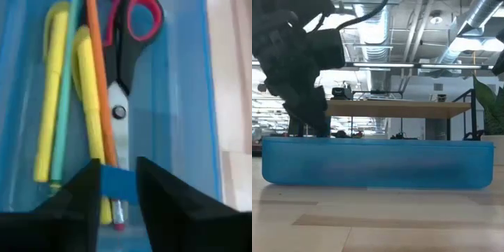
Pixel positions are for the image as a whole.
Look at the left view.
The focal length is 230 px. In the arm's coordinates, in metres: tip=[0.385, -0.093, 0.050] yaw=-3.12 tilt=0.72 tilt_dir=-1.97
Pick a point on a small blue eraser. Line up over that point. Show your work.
Small blue eraser: at (115, 180)
Where the gripper would land: (85, 177)
Error right in the picture ≈ 0.017 m
Error up in the picture ≈ -0.003 m
Picture right, in the arm's axes = (cos(yaw), sin(yaw)) = (cos(-3.12), sin(-3.12)) = (-1.000, -0.022)
Picture up, in the arm's axes = (-sin(yaw), cos(yaw)) = (0.022, -1.000)
Move = error right * picture right + error up * picture up = 0.017 * (-1.000, -0.022) + (-0.003) * (0.022, -1.000) = (-0.017, 0.003) m
Goal = tip + move = (0.385, -0.093) + (-0.017, 0.003) = (0.368, -0.090) m
Distance to move = sqrt((-0.017)^2 + 0.003^2) = 0.017 m
Lined up before moving (within 0.02 m)? 0.017 < 0.02, so yes
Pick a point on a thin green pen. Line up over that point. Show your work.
Thin green pen: at (67, 77)
Where the gripper would land: (85, 177)
Error right in the picture ≈ -0.019 m
Error up in the picture ≈ 0.069 m
Picture right, in the arm's axes = (cos(yaw), sin(yaw)) = (cos(-3.12), sin(-3.12)) = (-1.000, -0.022)
Picture up, in the arm's axes = (-sin(yaw), cos(yaw)) = (0.022, -1.000)
Move = error right * picture right + error up * picture up = -0.019 * (-1.000, -0.022) + 0.069 * (0.022, -1.000) = (0.021, -0.069) m
Goal = tip + move = (0.385, -0.093) + (0.021, -0.069) = (0.406, -0.162) m
Distance to move = sqrt(0.021^2 + (-0.069)^2) = 0.072 m
Lined up before moving (within 0.02 m)? 0.072 >= 0.02, so no
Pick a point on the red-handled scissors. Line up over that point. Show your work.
Red-handled scissors: at (125, 48)
Where the gripper would land: (85, 177)
Error right in the picture ≈ 0.026 m
Error up in the picture ≈ 0.099 m
Picture right, in the arm's axes = (cos(yaw), sin(yaw)) = (cos(-3.12), sin(-3.12)) = (-1.000, -0.022)
Picture up, in the arm's axes = (-sin(yaw), cos(yaw)) = (0.022, -1.000)
Move = error right * picture right + error up * picture up = 0.026 * (-1.000, -0.022) + 0.099 * (0.022, -1.000) = (-0.024, -0.100) m
Goal = tip + move = (0.385, -0.093) + (-0.024, -0.100) = (0.361, -0.193) m
Distance to move = sqrt((-0.024)^2 + (-0.100)^2) = 0.103 m
Lined up before moving (within 0.02 m)? 0.103 >= 0.02, so no
